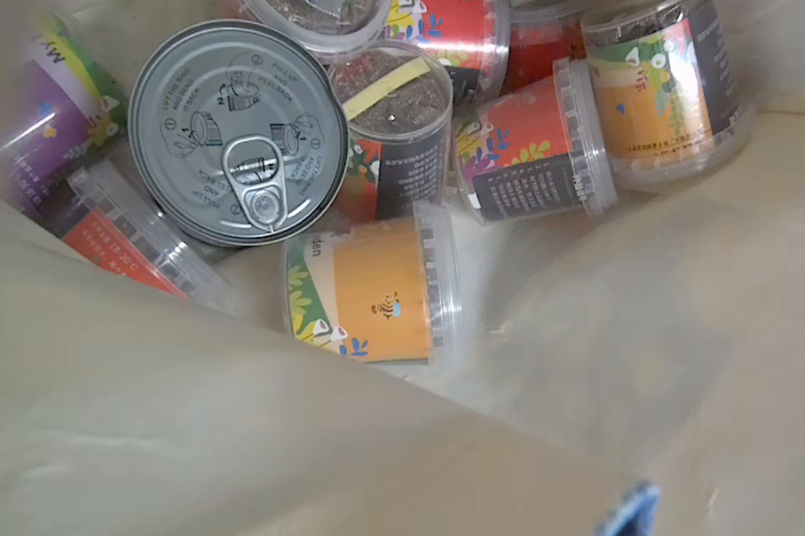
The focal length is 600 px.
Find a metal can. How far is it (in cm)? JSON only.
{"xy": [238, 126], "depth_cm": 21.2}
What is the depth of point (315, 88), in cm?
22.1
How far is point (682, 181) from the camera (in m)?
0.277
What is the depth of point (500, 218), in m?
0.305
